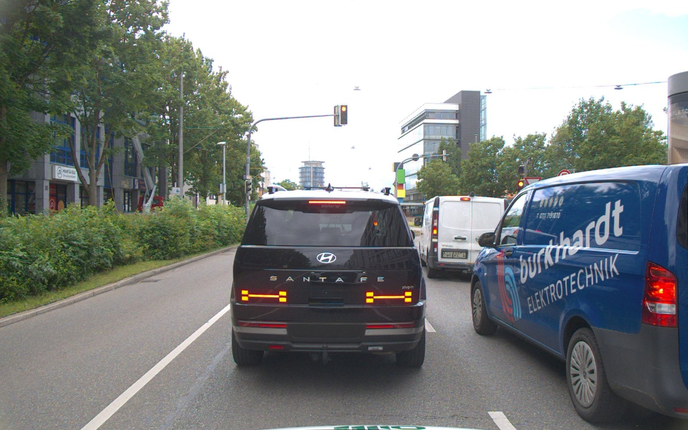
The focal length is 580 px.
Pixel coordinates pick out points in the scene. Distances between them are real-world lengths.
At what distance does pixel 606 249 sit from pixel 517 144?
5786 cm

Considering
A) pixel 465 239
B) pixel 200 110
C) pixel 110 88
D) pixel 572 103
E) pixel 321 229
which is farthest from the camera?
pixel 572 103

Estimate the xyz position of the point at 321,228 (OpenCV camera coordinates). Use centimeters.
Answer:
(-33, 19, 692)

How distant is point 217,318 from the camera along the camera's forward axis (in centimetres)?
833

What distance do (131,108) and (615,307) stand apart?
27328 millimetres

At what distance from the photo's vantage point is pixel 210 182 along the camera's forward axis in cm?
5106

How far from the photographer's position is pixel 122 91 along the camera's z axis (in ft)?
88.7

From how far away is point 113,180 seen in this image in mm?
41991

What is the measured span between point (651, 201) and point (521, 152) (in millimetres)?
57705

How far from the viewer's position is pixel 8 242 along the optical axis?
9.60 meters

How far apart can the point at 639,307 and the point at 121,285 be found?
1143 cm

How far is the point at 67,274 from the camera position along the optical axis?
11.7 meters

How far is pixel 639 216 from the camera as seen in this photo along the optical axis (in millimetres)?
3897

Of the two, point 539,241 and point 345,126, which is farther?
point 345,126

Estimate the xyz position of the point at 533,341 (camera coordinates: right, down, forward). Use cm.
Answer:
(190, 128, 598)

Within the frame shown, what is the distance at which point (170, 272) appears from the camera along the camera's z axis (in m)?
16.0

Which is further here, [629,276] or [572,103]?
[572,103]

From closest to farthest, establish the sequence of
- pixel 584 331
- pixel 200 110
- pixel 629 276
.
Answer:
1. pixel 629 276
2. pixel 584 331
3. pixel 200 110

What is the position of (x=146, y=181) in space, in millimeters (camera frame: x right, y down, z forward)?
(-14930, -2097, 42509)

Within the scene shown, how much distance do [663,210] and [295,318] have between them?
288 centimetres

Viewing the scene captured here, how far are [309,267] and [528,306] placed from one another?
94.0 inches

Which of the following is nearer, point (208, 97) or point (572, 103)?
point (208, 97)

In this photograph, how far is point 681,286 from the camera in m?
3.46
